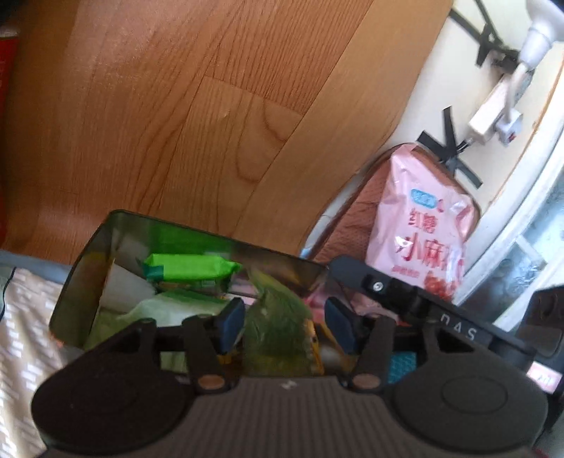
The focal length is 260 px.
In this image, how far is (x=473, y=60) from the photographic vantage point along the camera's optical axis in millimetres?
214

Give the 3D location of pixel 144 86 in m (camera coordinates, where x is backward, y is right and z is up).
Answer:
(-0.148, -0.107, 0.116)

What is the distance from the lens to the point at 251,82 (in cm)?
17.1

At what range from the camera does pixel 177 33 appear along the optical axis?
129 mm

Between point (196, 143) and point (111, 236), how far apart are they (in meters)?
0.101

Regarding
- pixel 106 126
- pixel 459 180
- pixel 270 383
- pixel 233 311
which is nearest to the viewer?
pixel 270 383

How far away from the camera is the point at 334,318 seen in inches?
4.66

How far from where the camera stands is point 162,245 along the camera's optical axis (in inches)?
7.52

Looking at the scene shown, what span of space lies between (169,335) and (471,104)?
41.3 centimetres

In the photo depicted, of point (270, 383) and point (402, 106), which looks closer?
point (270, 383)

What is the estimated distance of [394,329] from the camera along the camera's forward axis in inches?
3.36

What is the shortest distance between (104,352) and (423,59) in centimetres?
31.2

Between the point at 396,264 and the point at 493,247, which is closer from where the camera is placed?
the point at 396,264

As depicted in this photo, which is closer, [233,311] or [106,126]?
[233,311]

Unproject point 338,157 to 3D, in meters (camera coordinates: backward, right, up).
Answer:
(-0.242, 0.049, 0.082)

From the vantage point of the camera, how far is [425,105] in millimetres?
247

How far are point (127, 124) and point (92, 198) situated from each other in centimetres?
8.0

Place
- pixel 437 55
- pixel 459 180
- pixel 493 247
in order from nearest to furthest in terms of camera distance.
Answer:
1. pixel 437 55
2. pixel 459 180
3. pixel 493 247

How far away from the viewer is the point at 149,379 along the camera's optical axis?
0.056 metres

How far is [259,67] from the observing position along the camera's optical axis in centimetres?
16.5

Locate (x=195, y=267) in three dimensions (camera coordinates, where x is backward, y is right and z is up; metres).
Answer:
(-0.174, -0.065, -0.018)

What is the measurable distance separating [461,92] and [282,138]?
0.837 feet

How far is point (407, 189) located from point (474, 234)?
0.366 metres
